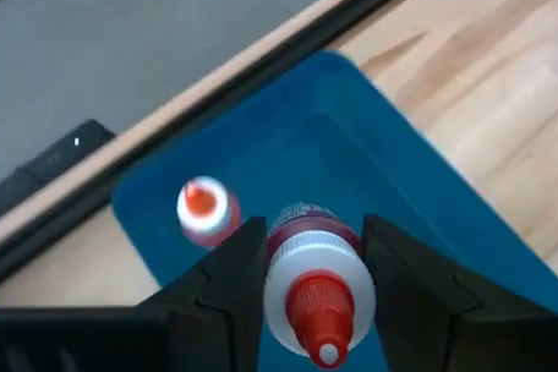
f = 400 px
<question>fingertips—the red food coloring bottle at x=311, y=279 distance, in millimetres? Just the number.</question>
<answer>24</answer>
